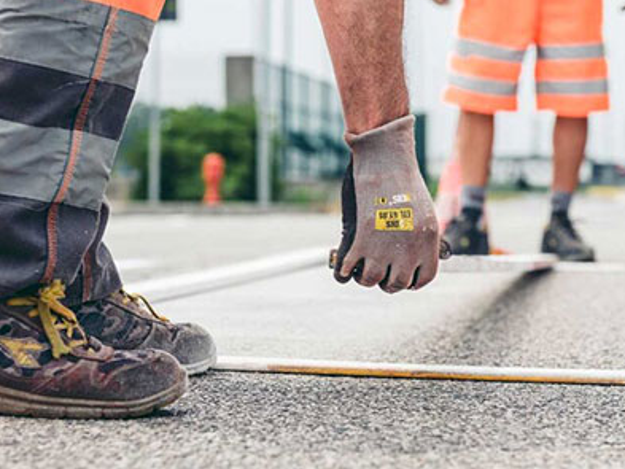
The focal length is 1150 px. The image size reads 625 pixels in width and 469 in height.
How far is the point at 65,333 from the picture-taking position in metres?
1.52

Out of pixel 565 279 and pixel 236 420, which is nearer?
pixel 236 420

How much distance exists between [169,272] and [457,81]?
122 cm

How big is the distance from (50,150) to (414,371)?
695 millimetres

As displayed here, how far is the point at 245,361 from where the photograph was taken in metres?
1.90

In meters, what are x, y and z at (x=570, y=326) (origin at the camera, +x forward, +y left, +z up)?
(2.52, -0.57, -0.20)

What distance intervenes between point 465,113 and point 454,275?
73 cm

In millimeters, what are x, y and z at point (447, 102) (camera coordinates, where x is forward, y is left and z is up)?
(3543, -418, 408)

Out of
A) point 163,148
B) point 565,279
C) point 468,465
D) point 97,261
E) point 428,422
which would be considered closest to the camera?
point 468,465

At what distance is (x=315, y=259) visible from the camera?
13.1 ft

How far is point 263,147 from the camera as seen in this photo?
21.9 metres

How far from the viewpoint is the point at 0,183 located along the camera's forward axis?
1421 mm

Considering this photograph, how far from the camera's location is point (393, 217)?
1.61 m

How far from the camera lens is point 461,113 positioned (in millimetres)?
3534

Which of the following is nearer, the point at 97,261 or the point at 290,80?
the point at 97,261

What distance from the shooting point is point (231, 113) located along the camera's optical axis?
961 inches

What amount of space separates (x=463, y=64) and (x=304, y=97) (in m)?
25.5

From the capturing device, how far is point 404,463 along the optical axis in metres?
1.20

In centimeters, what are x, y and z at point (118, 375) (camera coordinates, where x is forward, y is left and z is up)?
(146, 25, -18)

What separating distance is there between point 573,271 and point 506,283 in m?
0.42

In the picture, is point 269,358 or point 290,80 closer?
point 269,358

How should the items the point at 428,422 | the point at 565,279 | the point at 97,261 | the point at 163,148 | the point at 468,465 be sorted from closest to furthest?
the point at 468,465 < the point at 428,422 < the point at 97,261 < the point at 565,279 < the point at 163,148

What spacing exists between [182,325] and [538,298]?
1.51m
